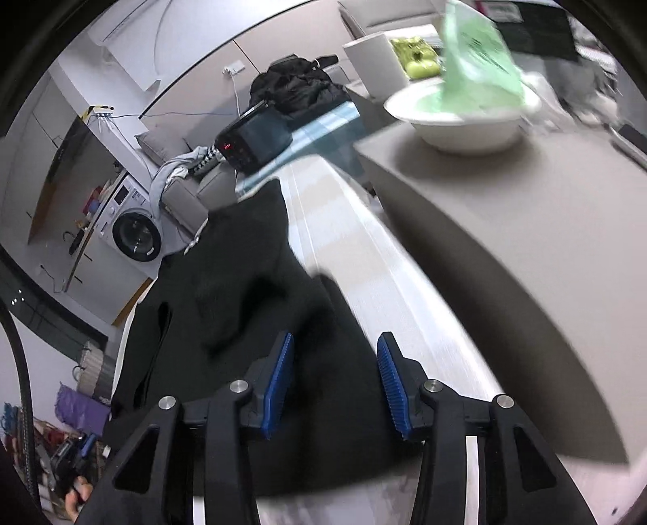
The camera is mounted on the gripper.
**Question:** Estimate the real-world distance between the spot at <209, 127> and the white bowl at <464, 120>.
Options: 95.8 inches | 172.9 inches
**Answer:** 95.8 inches

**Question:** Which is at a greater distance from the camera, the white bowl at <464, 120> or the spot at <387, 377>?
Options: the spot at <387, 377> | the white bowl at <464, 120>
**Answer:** the white bowl at <464, 120>

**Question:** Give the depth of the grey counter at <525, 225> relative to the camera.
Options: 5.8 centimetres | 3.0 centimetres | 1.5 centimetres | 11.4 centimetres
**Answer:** 11.4 centimetres

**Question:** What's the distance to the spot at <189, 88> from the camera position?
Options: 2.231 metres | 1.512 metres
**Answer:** 1.512 metres

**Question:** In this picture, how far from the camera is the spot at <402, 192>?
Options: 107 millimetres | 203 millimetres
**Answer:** 203 millimetres

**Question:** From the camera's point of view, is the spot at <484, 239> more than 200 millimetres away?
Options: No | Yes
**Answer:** No

